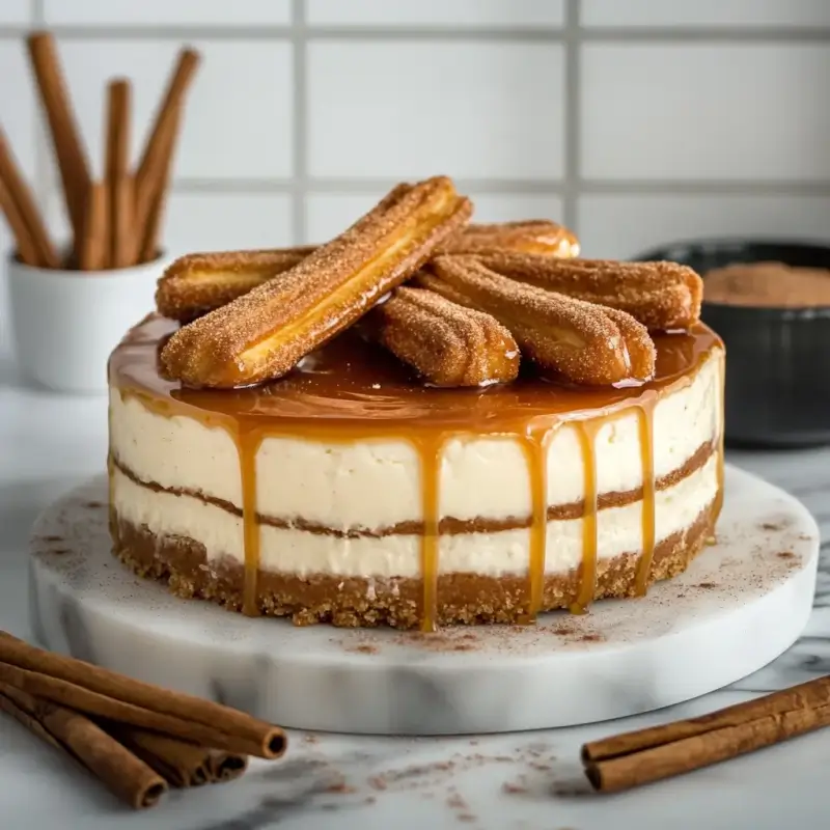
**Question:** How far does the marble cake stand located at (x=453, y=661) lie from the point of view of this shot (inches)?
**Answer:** 30.5 inches.

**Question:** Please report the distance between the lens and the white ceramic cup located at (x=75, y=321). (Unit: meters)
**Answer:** 1.120 meters.

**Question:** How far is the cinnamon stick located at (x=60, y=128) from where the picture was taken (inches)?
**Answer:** 44.2 inches.

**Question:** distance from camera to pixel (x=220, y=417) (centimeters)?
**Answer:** 79.9 centimeters.

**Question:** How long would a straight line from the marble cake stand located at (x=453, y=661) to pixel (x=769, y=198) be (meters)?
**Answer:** 0.537 meters.

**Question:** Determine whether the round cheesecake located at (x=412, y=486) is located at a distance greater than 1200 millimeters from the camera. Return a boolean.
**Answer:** False

